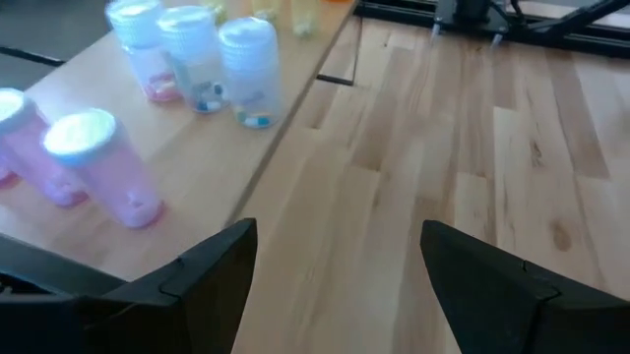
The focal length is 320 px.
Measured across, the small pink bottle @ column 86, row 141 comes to 2.6 cm.
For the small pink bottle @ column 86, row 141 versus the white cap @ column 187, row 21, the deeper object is the white cap.
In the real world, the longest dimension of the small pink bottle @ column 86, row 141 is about 6.5 cm.
